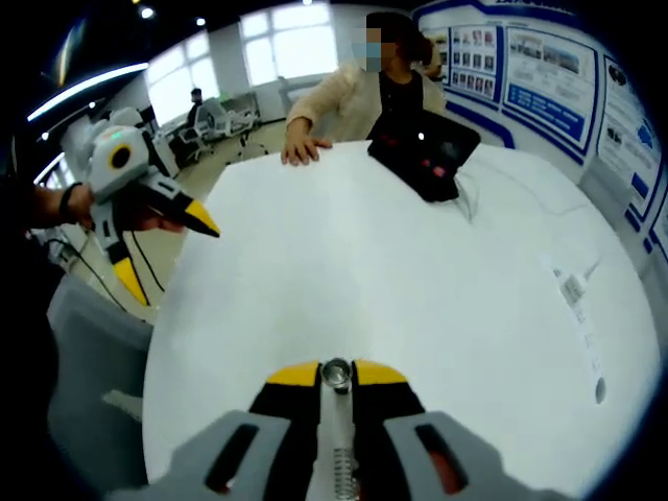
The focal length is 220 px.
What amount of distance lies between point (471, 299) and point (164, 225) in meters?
0.363

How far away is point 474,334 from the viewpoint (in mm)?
182

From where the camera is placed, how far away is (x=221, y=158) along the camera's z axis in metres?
2.666

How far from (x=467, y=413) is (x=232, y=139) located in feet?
14.547

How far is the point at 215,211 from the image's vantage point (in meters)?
0.360

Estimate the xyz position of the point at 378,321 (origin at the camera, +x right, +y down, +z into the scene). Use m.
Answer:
(0.040, 0.062, 0.206)

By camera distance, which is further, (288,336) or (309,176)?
(309,176)

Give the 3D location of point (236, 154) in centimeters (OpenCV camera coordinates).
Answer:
(-143.6, -147.0, 262.8)

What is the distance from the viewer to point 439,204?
0.319 metres

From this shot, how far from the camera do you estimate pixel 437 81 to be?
7.398 feet

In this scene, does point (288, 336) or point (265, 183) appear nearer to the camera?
point (288, 336)

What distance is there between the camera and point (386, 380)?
0.262 feet

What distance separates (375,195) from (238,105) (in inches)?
171.69

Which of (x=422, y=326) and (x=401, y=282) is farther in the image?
(x=401, y=282)

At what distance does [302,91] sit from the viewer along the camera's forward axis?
31.74 inches

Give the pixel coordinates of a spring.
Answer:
(336,460)

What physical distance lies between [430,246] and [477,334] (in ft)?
0.412

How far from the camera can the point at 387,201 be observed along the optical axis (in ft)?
1.080
